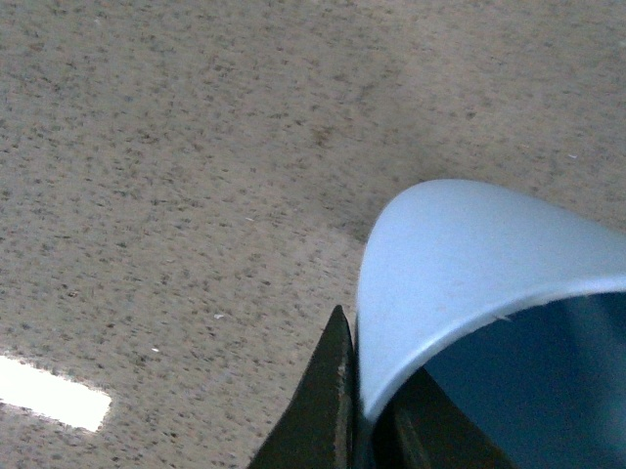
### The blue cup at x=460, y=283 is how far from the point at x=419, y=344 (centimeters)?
Approx. 1.4 centimeters.

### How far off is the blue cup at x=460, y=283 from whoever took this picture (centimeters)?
Approx. 6.8 centimeters.

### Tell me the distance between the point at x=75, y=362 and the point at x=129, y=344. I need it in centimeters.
Approx. 2.5 centimeters.

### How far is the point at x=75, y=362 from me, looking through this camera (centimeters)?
Approx. 17.4 centimeters.

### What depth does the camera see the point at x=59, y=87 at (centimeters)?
Approx. 17.3 centimeters.

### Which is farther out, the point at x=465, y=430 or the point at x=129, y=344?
The point at x=129, y=344.

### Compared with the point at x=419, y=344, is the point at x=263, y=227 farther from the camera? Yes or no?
Yes.

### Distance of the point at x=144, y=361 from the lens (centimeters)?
Approx. 17.8 centimeters.

